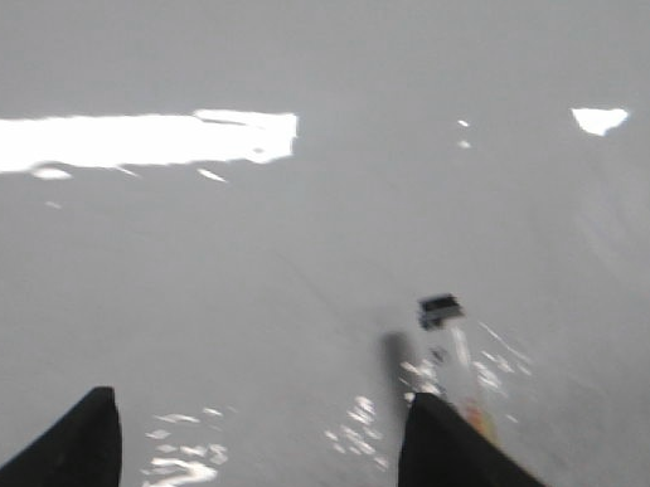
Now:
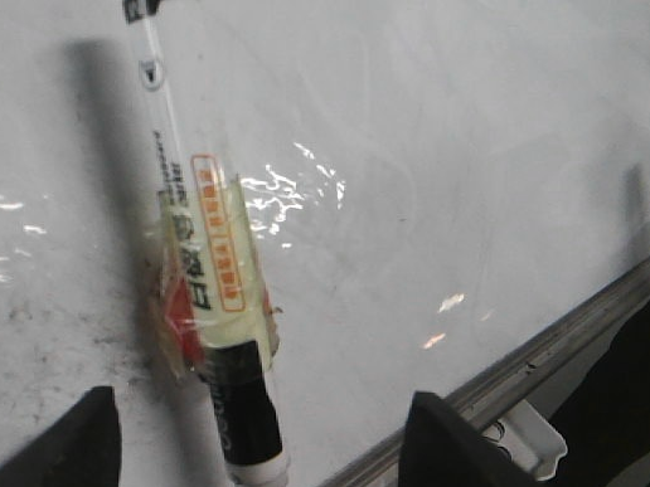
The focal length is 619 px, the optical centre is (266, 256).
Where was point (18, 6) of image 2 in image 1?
[359, 327]
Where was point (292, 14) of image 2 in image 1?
[503, 299]
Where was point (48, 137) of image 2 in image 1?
[376, 396]
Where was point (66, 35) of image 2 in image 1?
[381, 338]
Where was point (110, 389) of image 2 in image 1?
on the gripper
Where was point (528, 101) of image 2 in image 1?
out of view
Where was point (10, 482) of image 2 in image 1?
on the gripper
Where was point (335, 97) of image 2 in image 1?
[539, 349]
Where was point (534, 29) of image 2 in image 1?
out of view
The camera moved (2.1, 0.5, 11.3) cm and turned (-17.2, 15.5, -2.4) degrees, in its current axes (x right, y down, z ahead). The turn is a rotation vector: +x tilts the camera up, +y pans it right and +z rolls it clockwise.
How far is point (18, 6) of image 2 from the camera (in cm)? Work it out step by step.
Match in image 1: (359, 327)
Lens distortion: small
Corrected for the turn = (359, 327) rotated by (17.2, -15.5, 2.4) degrees = (190, 139)
Disparity in x = 190 − 18 = 172 px
Pixels from centre = 190 − 266 = -76 px
Depth = (focal length × move right − pixels from centre × move ahead) / disparity = (619 × 2.1 − (-76) × 11.3) / 172 = (1299.9 − (-858.8)) / 172 = 2158.7 / 172 = 12.6 cm
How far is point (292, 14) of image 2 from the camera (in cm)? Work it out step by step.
Match in image 1: (503, 299)
Lens distortion: small
Corrected for the turn = (503, 299) rotated by (17.2, -15.5, 2.4) degrees = (329, 119)
Disparity in y = 119 − 14 = 105 px
Pixels from centre = 119 − 256 = -137 px
Depth = (focal length × move down − pixels from centre × move ahead) / disparity = (619 × 0.5 − (-137) × 11.3) / 105 = (309.5 − (-1548.1)) / 105 = 1857.6 / 105 = 17.7 cm
